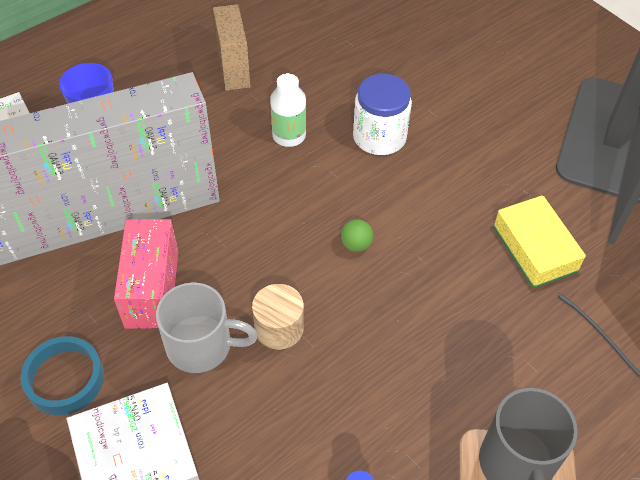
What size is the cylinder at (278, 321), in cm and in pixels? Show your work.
Real span ≈ 7.8 cm
Edges: (278, 284), (278, 348)
Apparent span = 348 − 284 = 64 px
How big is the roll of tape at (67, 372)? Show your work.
Real span ≈ 8.9 cm
Edges: (26, 393), (98, 358)
Apparent span = √((98 − 26)² + (393 − 358)²) = 80 px
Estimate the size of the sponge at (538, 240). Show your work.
Real span ≈ 11.4 cm
Edges: (515, 204), (562, 277)
Apparent span = √((562 − 515)² + (277 − 204)²) = 87 px
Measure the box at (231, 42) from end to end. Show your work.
Real span ≈ 12.1 cm
Edges: (227, 6), (237, 88)
Apparent span = √((237 − 227)² + (88 − 6)²) = 83 px
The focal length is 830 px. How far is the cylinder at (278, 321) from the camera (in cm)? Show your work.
Depth = focal length × real span ÷ apparent span = 830 × 7.8 ÷ 64 = 101.2 cm
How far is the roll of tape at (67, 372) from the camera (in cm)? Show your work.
Depth = focal length × real span ÷ apparent span = 830 × 8.9 ÷ 80 = 92.3 cm
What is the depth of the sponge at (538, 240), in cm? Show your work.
Depth = focal length × real span ÷ apparent span = 830 × 11.4 ÷ 87 = 108.8 cm
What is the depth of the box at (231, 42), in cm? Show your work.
Depth = focal length × real span ÷ apparent span = 830 × 12.1 ÷ 83 = 121.0 cm
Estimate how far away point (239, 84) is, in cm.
127.4
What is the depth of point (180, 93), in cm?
100.4
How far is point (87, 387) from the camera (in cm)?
96.6
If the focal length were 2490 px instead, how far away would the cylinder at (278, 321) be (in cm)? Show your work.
Depth = focal length × real span ÷ apparent span = 2490 × 7.8 ÷ 64 = 303.5 cm
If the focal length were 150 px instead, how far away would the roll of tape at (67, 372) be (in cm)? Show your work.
Depth = focal length × real span ÷ apparent span = 150 × 8.9 ÷ 80 = 16.7 cm
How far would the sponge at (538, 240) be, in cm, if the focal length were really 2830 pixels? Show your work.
Depth = focal length × real span ÷ apparent span = 2830 × 11.4 ÷ 87 = 370.8 cm
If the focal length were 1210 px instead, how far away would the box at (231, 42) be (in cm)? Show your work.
Depth = focal length × real span ÷ apparent span = 1210 × 12.1 ÷ 83 = 176.4 cm
